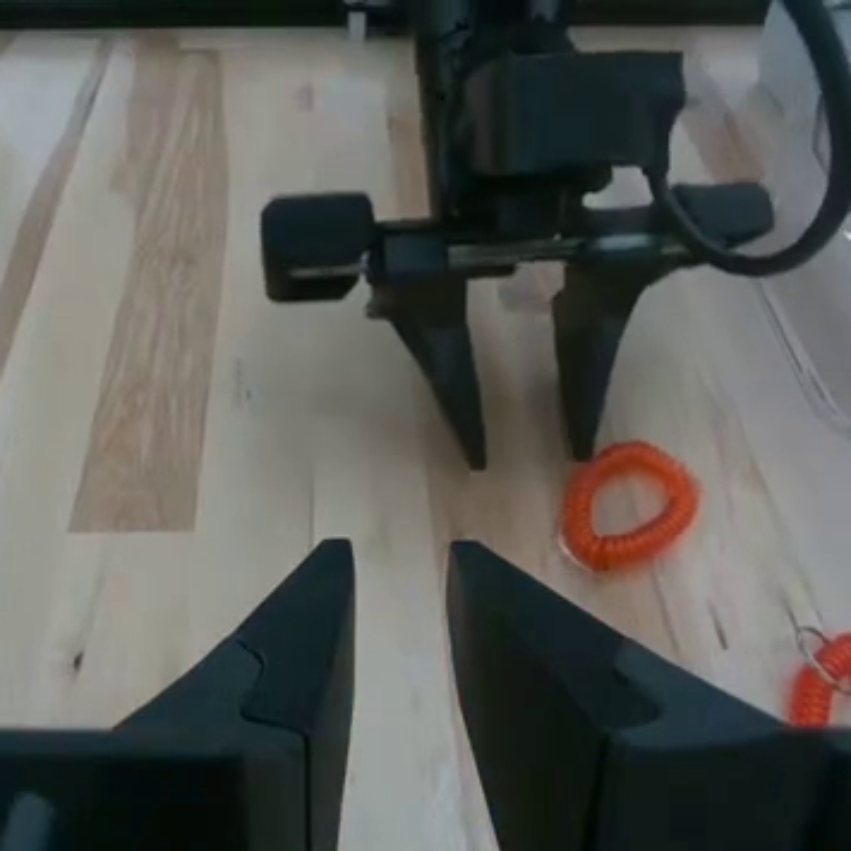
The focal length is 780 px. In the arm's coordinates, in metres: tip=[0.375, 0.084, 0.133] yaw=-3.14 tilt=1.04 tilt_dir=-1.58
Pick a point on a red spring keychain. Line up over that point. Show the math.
Red spring keychain: pixel (602, 550)
Going straight down, the gripper lands at: (355, 821)
Offset right in the image ~ 0.088 m
Offset up in the image ~ 0.086 m
Image right, in the arm's axes = (cos(yaw), sin(yaw)) = (cos(-3.14), sin(-3.14)) = (-1.000, -0.002)
Image up, in the arm's axes = (-sin(yaw), cos(yaw)) = (0.002, -1.000)
Move = offset right * image right + offset up * image up = 0.088 * (-1.000, -0.002) + 0.086 * (0.002, -1.000) = (-0.088, -0.086) m
New position = tip + move = (0.375, 0.084) + (-0.088, -0.086) = (0.287, -0.002) m
Length of the move = sqrt((-0.088)**2 + (-0.086)**2) = 0.123 m
Lined up before moving (within 0.02 m)? 0.123 >= 0.02, so no
